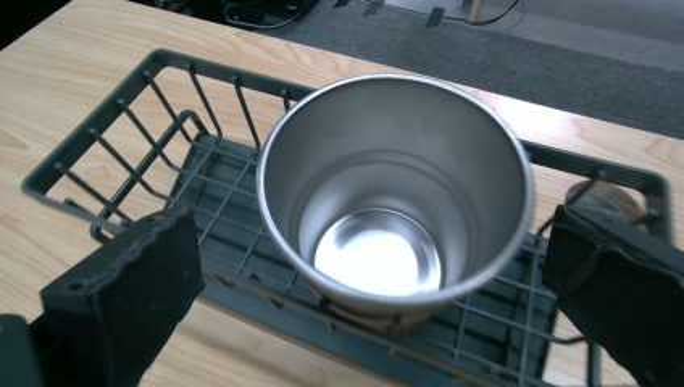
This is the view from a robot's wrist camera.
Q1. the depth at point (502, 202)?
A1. It's 11.3 cm away.

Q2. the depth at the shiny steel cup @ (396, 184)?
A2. It's 16.0 cm away.

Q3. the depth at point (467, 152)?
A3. It's 12.7 cm away.

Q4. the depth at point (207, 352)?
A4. It's 19.8 cm away.

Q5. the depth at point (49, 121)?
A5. It's 29.6 cm away.

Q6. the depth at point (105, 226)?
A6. It's 13.0 cm away.

